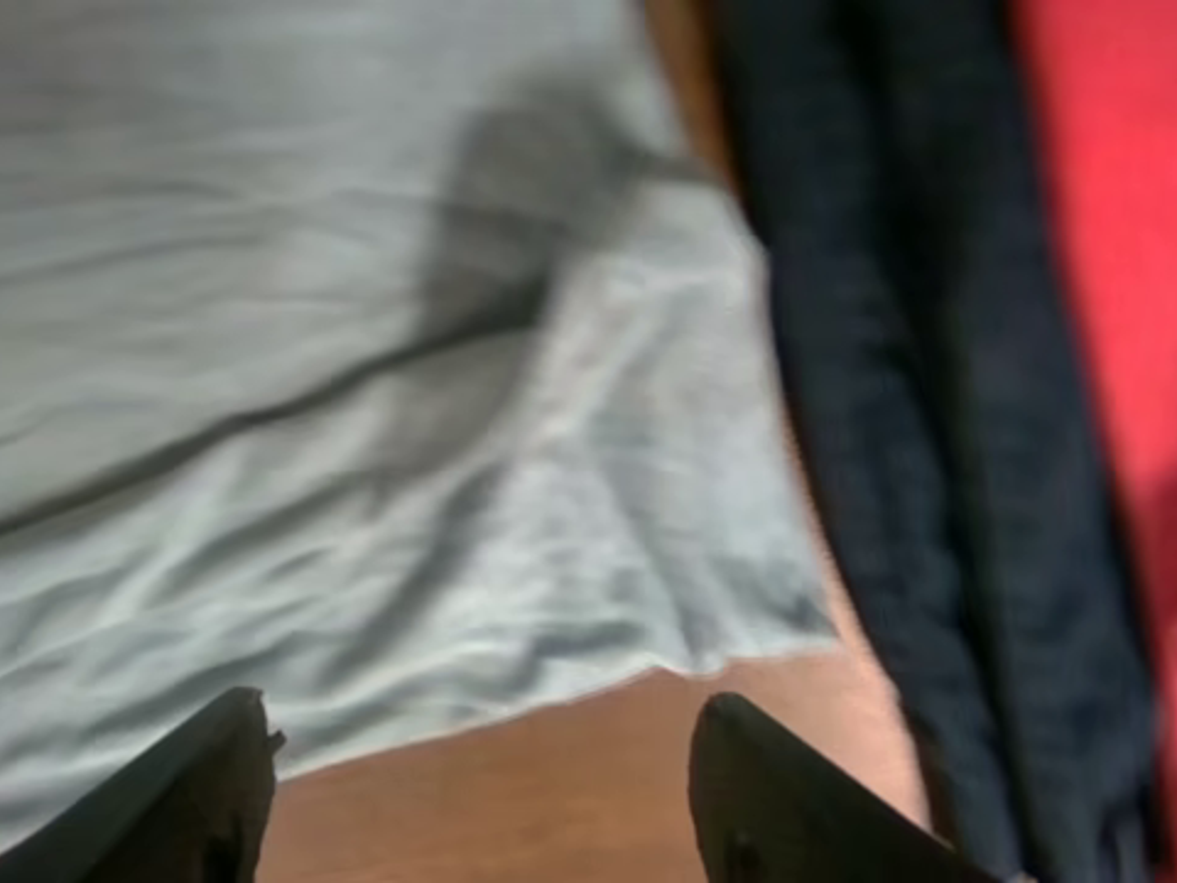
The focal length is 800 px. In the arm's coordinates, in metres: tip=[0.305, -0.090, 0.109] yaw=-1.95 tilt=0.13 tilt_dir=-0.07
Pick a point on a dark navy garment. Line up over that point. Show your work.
Dark navy garment: at (876, 109)
Going straight down, the gripper lands at: (500, 461)
Error right in the picture ≈ 0.078 m
Error up in the picture ≈ 0.079 m
Picture right, in the arm's axes = (cos(yaw), sin(yaw)) = (cos(-1.95), sin(-1.95)) = (-0.370, -0.929)
Picture up, in the arm's axes = (-sin(yaw), cos(yaw)) = (0.929, -0.370)
Move = error right * picture right + error up * picture up = 0.078 * (-0.370, -0.929) + 0.079 * (0.929, -0.370) = (0.045, -0.102) m
Target = tip + move = (0.305, -0.090) + (0.045, -0.102) = (0.350, -0.192) m
Distance to move = sqrt(0.045^2 + (-0.102)^2) = 0.111 m
Lined up already (within 0.02 m)? 0.111 >= 0.02, so no
